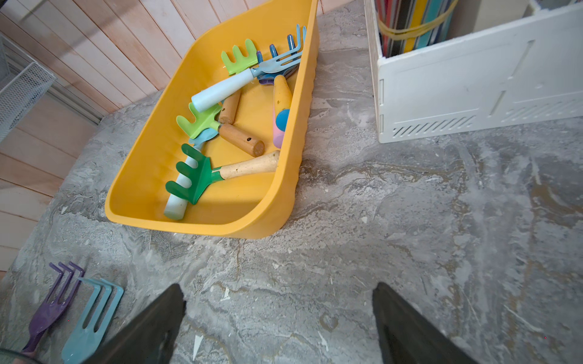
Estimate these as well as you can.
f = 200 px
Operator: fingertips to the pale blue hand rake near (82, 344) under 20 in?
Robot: Yes
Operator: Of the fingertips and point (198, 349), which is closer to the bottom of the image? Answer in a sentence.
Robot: Point (198, 349) is nearer the bottom of the image than the fingertips.
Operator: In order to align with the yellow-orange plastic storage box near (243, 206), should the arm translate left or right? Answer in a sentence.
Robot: The lateral correction needed for the yellow-orange plastic storage box near (243, 206) is to the left.
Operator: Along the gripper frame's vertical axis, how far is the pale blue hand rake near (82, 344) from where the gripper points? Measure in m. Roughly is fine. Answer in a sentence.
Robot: The gripper's vertical error to the pale blue hand rake near (82, 344), expressed in its own frame, is 0.20 m down.
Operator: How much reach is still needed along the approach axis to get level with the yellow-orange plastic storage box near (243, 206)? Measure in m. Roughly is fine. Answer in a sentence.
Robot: The along-axis distance from the fingertips to the yellow-orange plastic storage box near (243, 206) works out to 0.15 m.
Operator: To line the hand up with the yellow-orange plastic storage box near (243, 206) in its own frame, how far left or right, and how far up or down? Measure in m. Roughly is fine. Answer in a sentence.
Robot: The in-plane displacement from the gripper axis to the yellow-orange plastic storage box near (243, 206) amounts to 0.05 m left and 0.05 m down.
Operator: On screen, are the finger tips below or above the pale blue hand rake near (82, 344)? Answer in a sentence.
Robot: The finger tips appear above the pale blue hand rake near (82, 344) in the image.
